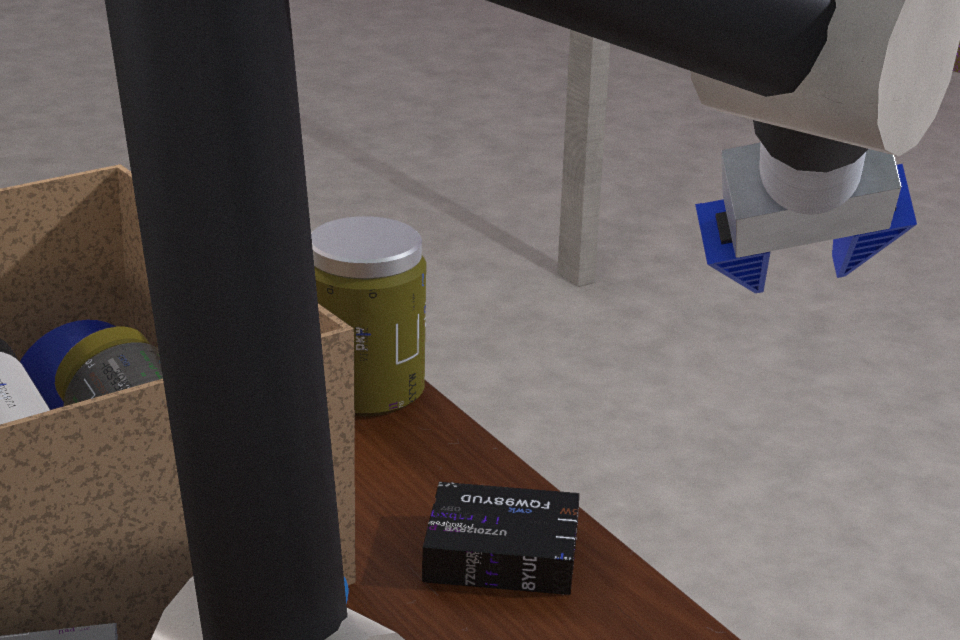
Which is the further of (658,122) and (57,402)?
(658,122)

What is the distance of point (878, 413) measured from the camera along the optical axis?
8.565ft

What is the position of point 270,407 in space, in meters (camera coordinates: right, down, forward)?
(-0.068, 0.028, 0.538)

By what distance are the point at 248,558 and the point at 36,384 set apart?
1.803ft

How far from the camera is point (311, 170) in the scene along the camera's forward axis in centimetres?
348.6

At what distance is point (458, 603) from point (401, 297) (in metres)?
0.246

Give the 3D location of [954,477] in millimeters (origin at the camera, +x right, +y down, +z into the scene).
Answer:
(696, 231, 2443)

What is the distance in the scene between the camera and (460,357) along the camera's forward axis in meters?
2.742

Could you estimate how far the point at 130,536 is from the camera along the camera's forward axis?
2.908ft

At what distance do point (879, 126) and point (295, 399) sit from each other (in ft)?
0.745

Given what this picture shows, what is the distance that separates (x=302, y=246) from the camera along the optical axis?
1.723ft

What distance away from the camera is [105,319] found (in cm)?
117.4

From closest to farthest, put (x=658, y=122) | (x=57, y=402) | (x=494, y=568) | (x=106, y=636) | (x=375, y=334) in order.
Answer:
(x=106, y=636), (x=494, y=568), (x=57, y=402), (x=375, y=334), (x=658, y=122)

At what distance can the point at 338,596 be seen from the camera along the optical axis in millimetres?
600

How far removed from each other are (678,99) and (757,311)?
115.9 cm

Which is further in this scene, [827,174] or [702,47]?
[827,174]

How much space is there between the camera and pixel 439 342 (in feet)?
9.151

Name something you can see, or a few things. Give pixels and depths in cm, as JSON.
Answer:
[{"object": "jar", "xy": [377, 304], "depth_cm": 113.6}]
